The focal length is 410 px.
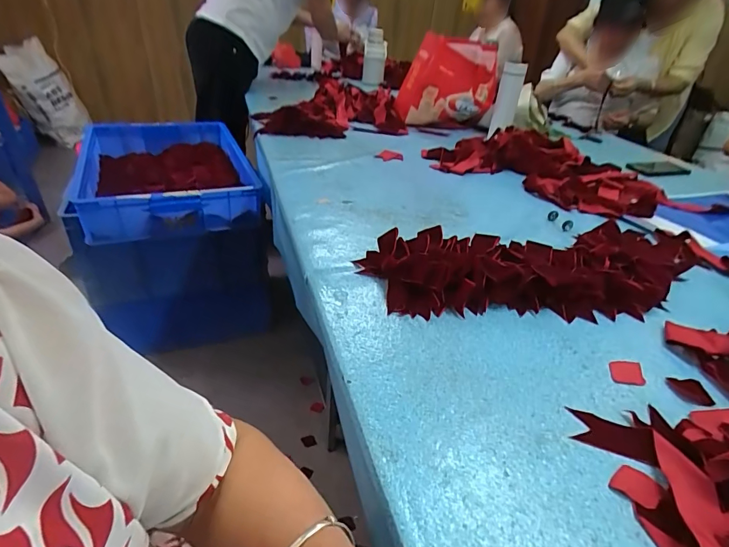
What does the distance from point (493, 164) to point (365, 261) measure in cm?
64.2

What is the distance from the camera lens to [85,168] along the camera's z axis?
1178 millimetres

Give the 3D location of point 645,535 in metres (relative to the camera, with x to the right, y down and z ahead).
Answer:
(0.218, 0.203, 0.320)

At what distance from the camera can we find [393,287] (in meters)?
0.539

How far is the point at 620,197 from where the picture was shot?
0.886 metres

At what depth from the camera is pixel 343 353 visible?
1.518ft

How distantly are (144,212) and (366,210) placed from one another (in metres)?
0.522

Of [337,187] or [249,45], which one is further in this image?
[249,45]

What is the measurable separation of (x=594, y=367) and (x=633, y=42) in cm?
176.6

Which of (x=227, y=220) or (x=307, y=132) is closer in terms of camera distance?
(x=227, y=220)

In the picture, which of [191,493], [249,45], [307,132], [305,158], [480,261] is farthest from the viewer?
[249,45]

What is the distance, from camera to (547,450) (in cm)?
37.5

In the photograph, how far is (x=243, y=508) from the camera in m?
0.275

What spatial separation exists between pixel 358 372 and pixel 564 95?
6.140 feet

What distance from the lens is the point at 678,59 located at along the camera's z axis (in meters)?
1.681

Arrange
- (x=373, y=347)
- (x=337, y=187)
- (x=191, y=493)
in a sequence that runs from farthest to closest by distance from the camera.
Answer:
(x=337, y=187) → (x=373, y=347) → (x=191, y=493)

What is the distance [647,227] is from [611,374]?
48.9 centimetres

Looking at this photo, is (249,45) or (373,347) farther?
(249,45)

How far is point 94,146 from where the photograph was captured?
1.273 metres

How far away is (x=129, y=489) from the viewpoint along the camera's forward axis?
0.220m

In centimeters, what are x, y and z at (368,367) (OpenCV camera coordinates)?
(0.4, 10.1, 44.7)

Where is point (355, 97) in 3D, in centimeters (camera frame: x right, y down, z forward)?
(-3.0, -60.1, 140.7)

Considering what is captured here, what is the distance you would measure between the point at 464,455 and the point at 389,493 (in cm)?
7.8
